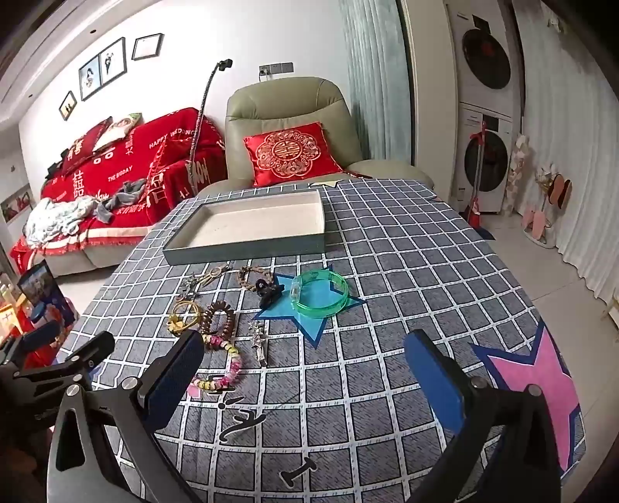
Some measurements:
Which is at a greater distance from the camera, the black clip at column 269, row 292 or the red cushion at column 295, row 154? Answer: Given the black clip at column 269, row 292 and the red cushion at column 295, row 154, the farther one from the lens is the red cushion.
